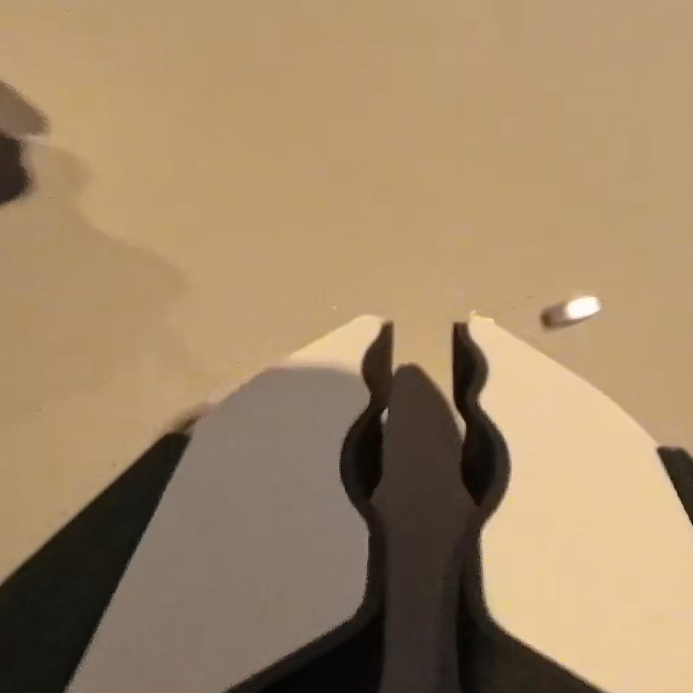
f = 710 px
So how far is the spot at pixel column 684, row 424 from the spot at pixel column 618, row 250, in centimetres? Around 5.7 cm
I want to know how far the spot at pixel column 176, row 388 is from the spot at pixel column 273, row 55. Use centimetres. Around 11.2 cm
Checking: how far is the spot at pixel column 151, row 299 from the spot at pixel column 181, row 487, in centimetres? Around 13.5 cm
